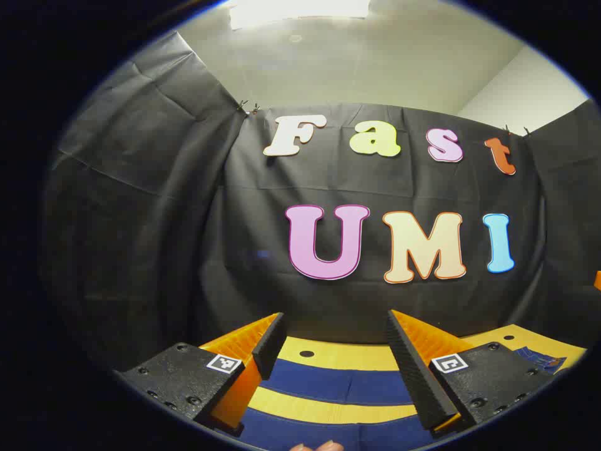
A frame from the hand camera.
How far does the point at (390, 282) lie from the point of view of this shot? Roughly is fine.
Roughly 63 cm.
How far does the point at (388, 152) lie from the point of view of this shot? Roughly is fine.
Roughly 77 cm.
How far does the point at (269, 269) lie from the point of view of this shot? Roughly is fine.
Roughly 74 cm.
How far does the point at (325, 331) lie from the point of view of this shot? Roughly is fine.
Roughly 66 cm.
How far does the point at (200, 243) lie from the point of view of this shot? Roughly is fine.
Roughly 79 cm.
